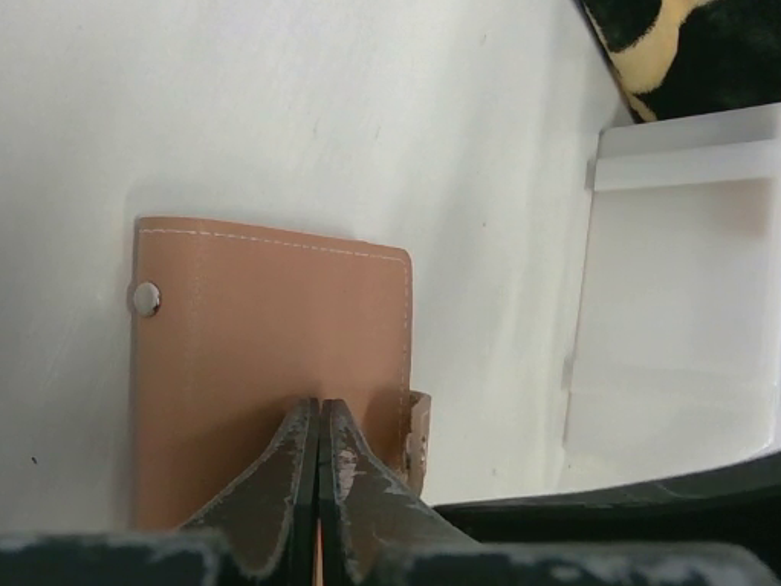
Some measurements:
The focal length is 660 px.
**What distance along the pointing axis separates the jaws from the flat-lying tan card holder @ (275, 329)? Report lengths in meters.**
0.012

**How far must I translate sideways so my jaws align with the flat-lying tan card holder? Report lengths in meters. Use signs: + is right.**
-0.009

